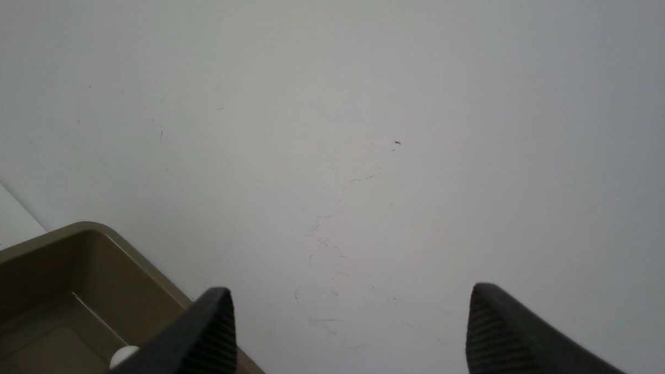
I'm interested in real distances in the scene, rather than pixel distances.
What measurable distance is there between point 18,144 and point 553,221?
0.626 metres

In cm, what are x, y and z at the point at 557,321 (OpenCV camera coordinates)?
(19.3, 11.5, 42.3)

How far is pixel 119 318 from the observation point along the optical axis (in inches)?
23.41

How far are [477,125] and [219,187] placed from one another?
0.895 ft

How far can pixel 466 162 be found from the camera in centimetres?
42.1

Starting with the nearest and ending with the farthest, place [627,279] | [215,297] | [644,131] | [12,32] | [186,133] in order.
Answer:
[215,297] → [644,131] → [627,279] → [186,133] → [12,32]

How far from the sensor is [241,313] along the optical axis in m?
0.561

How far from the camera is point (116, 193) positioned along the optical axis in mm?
589

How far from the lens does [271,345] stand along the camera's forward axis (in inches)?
21.84

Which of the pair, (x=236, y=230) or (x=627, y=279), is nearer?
(x=627, y=279)

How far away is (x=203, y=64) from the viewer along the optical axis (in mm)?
498

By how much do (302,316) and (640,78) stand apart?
14.75 inches

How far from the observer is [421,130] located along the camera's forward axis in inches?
16.88

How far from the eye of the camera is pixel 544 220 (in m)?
0.408

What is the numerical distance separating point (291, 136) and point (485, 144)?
7.11 inches

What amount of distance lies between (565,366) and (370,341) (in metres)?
0.444

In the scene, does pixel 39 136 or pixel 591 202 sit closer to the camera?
pixel 591 202

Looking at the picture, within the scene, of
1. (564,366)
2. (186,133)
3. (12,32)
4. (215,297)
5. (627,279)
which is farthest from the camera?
(12,32)

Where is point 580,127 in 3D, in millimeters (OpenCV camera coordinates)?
(190, -46, 380)

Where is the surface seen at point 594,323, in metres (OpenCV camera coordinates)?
(0.218, 0.114, 0.412)

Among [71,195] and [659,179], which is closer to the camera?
[659,179]

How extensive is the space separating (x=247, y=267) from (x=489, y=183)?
0.272 m

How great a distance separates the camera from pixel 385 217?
1.520ft
